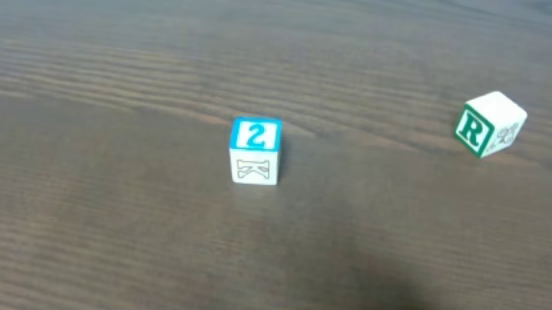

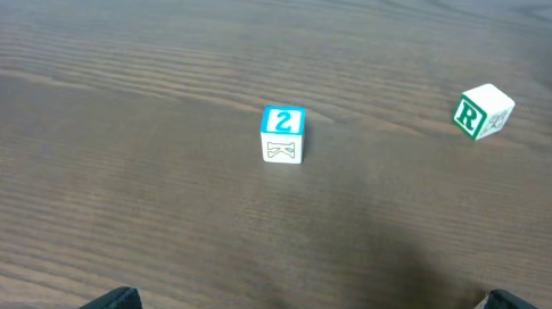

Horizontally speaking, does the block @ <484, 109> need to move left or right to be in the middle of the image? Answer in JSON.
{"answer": "left"}

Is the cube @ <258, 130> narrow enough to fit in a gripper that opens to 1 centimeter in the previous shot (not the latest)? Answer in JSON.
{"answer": false}

